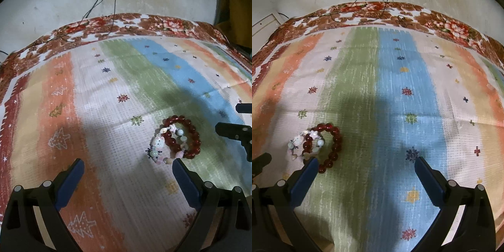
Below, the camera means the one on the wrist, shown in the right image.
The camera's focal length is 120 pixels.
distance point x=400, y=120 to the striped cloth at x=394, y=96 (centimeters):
4.9
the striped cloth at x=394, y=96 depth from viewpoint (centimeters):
20.8
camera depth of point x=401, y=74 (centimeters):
23.4
